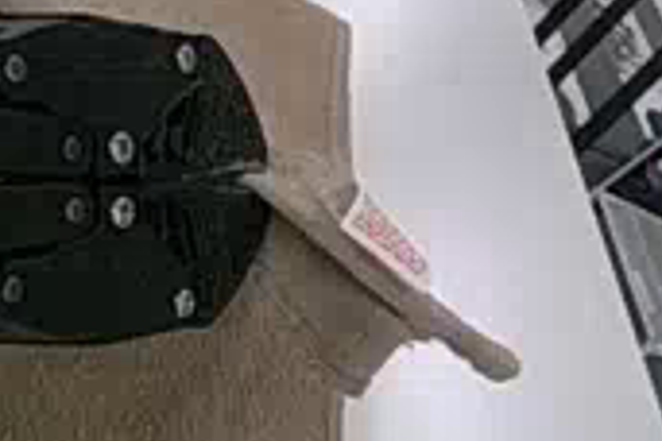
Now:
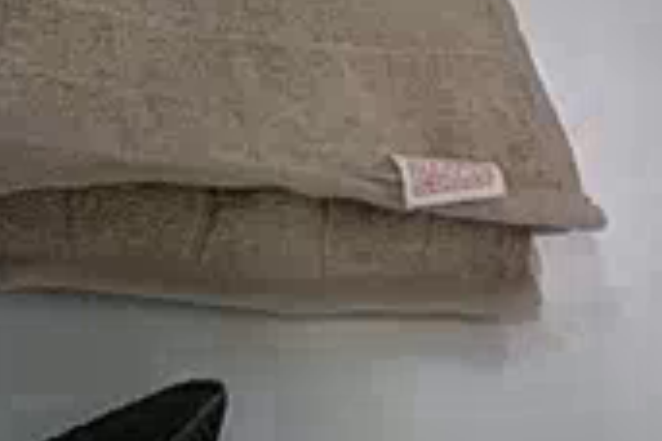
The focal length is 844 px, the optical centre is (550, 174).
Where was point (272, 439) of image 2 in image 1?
out of view
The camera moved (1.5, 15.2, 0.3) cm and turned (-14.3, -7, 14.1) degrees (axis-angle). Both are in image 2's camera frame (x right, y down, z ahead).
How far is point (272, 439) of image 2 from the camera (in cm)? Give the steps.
Match in image 1: out of view, so can't triangulate
Depth by eye: about 18.3 cm
